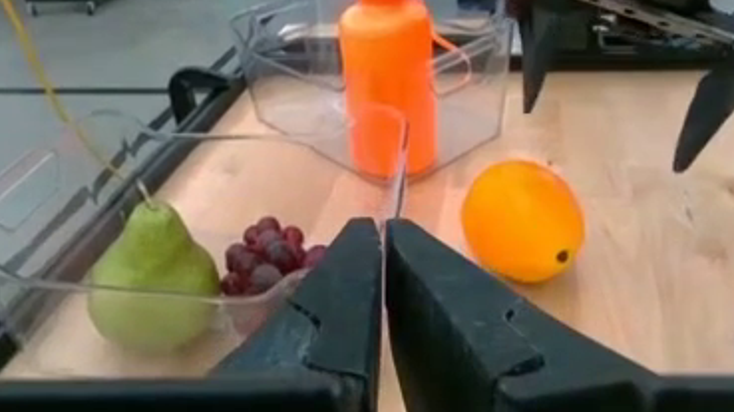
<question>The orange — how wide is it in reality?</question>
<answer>approximately 73 mm</answer>
